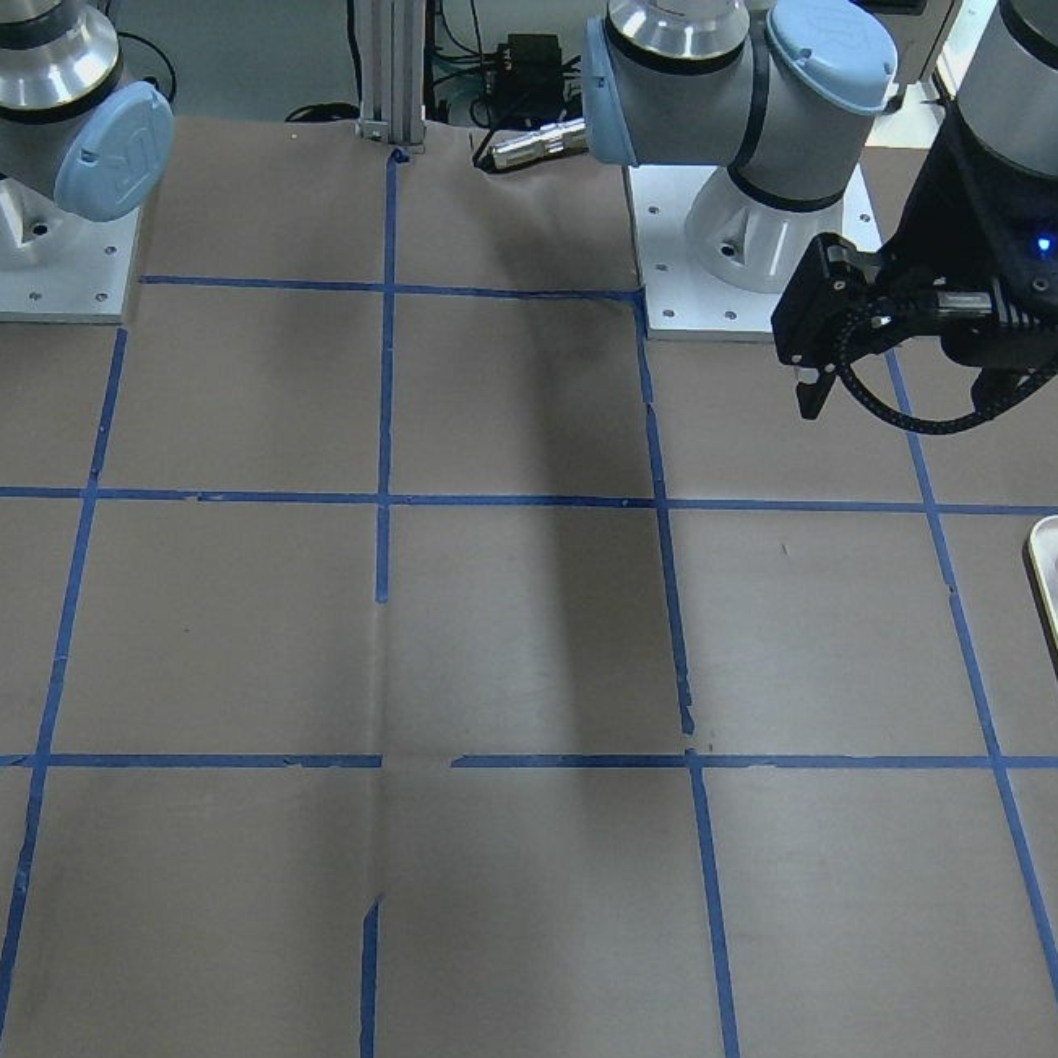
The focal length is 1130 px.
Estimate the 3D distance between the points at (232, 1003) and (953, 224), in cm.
63.5
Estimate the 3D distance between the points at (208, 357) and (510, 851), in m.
0.533
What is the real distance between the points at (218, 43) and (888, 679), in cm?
202.9
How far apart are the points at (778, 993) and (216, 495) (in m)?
0.590
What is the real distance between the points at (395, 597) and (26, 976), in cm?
38.2
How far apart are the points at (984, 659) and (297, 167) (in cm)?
81.2
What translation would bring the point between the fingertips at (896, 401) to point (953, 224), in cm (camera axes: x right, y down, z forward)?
-2.5, -4.9, -12.8
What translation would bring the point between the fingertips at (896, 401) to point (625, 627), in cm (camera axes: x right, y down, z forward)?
-9.3, 12.6, 34.0
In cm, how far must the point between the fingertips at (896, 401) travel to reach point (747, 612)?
37.4
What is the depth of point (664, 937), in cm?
79.7
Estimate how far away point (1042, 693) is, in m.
0.905
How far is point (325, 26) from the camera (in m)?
2.328
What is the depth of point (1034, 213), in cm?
42.8
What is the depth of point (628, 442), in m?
1.014
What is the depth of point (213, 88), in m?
2.273
